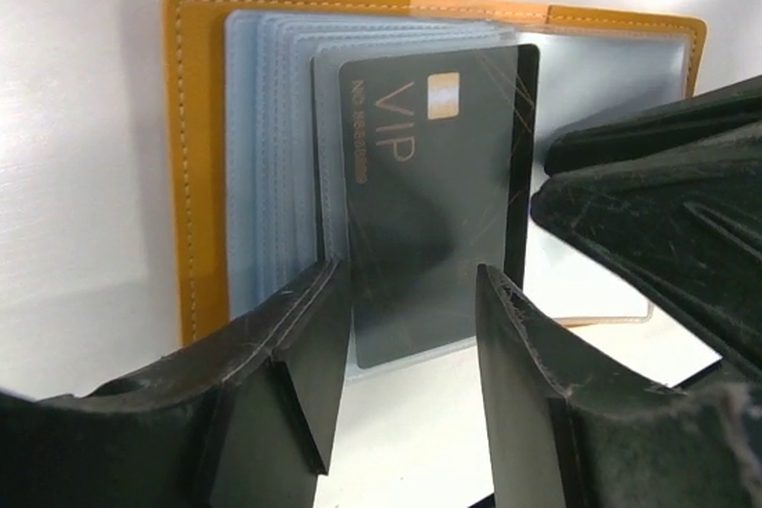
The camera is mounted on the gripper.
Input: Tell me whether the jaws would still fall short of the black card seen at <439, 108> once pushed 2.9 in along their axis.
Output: No.
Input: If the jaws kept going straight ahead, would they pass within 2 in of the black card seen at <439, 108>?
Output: Yes.
